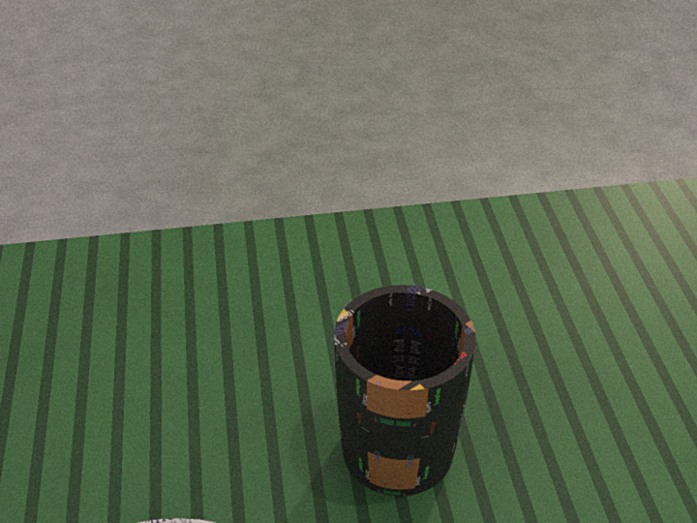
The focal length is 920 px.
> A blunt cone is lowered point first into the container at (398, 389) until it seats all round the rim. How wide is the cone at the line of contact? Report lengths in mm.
45 mm.
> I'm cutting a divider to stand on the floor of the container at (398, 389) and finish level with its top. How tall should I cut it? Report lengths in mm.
70 mm.
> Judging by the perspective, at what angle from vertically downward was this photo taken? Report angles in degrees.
47 degrees.
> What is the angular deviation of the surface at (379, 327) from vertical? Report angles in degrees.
1 degree.
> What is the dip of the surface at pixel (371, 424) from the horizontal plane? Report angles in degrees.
88 degrees.
